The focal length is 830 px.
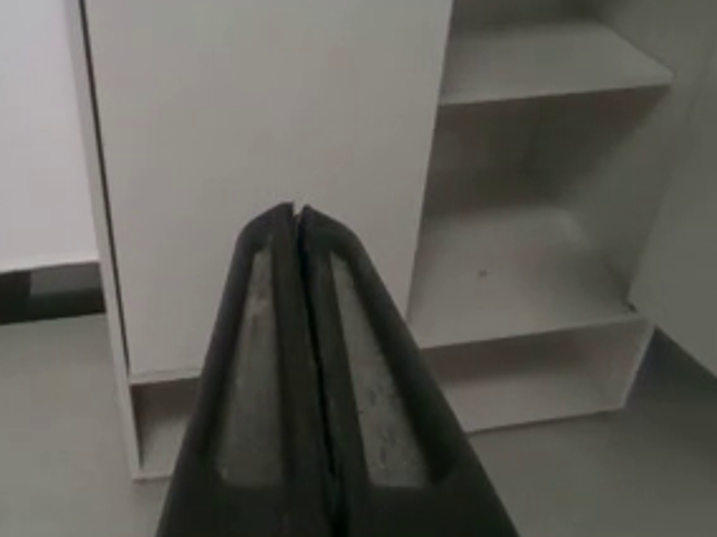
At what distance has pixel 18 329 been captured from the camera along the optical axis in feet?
2.48

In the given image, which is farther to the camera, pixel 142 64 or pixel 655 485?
pixel 655 485

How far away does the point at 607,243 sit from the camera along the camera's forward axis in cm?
75.4

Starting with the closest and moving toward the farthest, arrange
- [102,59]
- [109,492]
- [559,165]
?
[102,59]
[109,492]
[559,165]

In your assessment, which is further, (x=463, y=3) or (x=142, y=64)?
(x=463, y=3)

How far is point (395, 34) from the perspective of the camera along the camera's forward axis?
0.49 metres

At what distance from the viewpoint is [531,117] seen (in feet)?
2.76

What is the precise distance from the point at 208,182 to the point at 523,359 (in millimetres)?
406

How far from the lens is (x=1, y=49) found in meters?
0.64

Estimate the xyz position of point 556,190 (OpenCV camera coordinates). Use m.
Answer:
(0.186, -0.075, 0.826)

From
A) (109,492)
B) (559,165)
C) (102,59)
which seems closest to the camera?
(102,59)

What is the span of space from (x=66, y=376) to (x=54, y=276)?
0.10 metres

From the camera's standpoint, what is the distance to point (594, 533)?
2.281ft

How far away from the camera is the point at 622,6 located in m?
0.69

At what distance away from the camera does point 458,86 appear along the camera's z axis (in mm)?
609

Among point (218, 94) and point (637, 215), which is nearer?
point (218, 94)

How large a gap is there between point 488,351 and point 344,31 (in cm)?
40.5

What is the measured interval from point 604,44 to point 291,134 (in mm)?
312

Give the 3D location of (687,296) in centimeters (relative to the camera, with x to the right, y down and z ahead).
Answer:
(24.4, 2.1, 66.1)

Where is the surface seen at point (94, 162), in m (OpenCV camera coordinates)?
(-0.159, -0.064, 0.473)

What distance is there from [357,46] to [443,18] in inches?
2.12

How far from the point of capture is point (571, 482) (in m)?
0.73

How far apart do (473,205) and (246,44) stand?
0.39m
